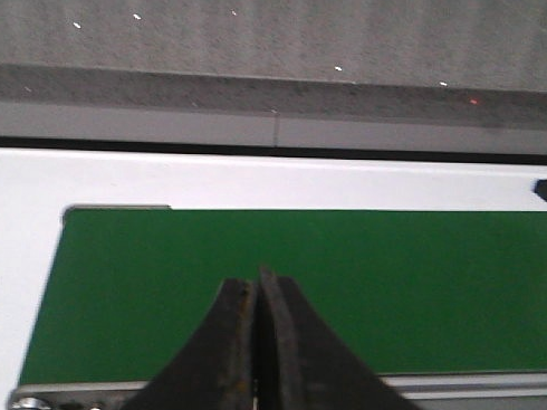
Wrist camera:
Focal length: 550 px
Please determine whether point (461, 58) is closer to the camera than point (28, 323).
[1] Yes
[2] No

2

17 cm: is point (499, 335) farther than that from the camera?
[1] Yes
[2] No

1

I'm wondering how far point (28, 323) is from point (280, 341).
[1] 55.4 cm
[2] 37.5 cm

2

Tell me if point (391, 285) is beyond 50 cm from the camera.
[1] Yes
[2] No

2

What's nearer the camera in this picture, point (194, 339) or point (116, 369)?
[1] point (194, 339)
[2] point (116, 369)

1

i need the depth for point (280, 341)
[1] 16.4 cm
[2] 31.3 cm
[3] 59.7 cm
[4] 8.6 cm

4

